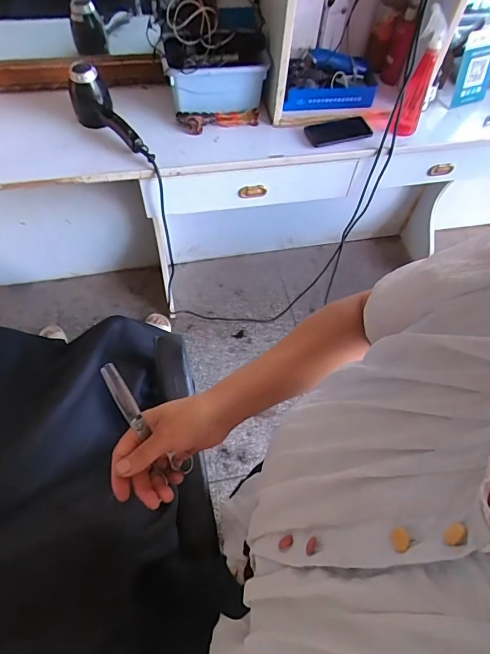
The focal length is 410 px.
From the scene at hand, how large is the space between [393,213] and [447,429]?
158.0cm

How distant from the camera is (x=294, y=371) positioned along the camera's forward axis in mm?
435

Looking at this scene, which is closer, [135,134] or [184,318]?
[135,134]

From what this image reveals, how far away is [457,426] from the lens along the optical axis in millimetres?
216

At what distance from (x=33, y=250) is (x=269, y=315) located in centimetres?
90.7

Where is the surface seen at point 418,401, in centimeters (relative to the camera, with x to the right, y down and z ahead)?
(10.2, 4.4, 24.0)

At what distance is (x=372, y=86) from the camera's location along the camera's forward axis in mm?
1031

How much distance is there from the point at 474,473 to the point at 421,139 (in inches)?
42.68

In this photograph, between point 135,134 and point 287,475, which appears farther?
point 135,134

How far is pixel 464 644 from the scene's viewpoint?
162 millimetres

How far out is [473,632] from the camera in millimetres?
162

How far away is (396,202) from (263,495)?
1480 mm

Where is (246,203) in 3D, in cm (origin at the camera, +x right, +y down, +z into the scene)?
(0.3, -32.0, 106.5)

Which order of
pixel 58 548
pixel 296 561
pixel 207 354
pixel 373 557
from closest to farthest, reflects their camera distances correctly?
pixel 373 557, pixel 296 561, pixel 58 548, pixel 207 354

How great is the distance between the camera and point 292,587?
239 millimetres

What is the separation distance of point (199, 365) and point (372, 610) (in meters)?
1.322

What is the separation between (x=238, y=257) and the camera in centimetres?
174.5

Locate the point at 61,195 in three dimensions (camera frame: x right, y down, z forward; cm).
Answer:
(-56.7, -40.5, 127.3)

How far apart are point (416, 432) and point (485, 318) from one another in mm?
78

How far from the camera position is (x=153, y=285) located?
64.82 inches

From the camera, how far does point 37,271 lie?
1.609 metres

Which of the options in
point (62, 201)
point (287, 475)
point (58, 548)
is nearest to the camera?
point (287, 475)

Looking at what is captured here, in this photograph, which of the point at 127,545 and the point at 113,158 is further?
the point at 113,158
